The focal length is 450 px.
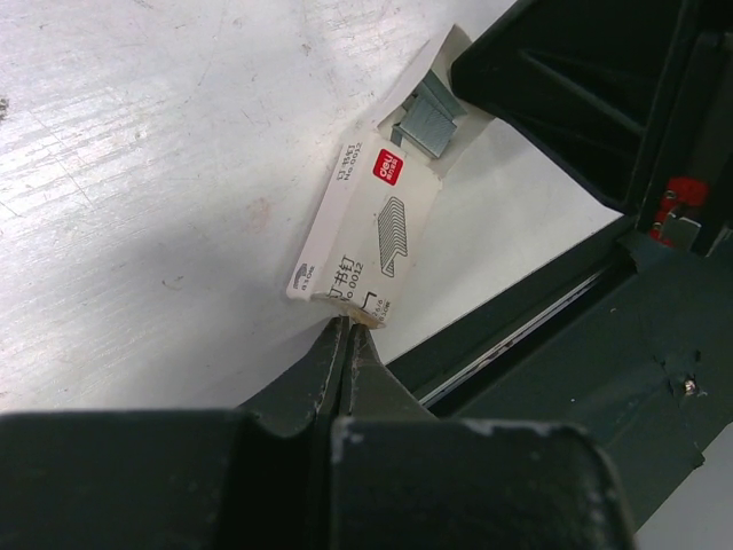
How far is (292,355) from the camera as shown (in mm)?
147

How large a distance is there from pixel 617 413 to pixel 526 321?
0.08 metres

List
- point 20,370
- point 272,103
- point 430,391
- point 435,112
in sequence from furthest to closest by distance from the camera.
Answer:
point 430,391, point 435,112, point 272,103, point 20,370

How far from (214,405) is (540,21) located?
14.0 centimetres

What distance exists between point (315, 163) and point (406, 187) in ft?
0.10

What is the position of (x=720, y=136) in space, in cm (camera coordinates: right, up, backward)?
(6.6, 2.6, -8.2)

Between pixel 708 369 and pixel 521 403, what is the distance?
0.459 feet

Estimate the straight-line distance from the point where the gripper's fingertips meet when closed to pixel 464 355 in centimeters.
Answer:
5.8

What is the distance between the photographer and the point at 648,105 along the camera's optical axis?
10.1cm

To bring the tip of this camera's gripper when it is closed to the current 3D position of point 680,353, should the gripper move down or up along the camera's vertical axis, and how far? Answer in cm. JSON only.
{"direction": "down", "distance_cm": 2.2}

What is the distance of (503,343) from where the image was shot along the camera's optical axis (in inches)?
7.61

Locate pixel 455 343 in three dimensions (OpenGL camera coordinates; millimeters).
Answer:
(36, -25, -178)

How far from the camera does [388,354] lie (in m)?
0.16

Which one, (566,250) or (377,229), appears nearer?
(377,229)

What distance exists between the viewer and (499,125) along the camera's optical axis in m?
0.17

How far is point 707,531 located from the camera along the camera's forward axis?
0.881ft

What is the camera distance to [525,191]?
182 millimetres

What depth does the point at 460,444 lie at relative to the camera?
1.26 inches

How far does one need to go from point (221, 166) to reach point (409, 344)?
8.8 cm

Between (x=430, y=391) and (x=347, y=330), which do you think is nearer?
(x=347, y=330)

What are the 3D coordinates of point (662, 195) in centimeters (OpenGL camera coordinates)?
(6.5, 1.8, -9.7)

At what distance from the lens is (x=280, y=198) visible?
0.14 m

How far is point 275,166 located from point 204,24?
43 mm

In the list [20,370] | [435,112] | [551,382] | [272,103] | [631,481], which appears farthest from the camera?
[631,481]

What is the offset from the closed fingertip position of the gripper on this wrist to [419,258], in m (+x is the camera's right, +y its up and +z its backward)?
(0.025, 0.025, -0.014)

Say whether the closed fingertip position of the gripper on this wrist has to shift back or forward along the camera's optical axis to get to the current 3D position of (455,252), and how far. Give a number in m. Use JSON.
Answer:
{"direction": "forward", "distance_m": 0.021}

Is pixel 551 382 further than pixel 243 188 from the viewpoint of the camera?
Yes
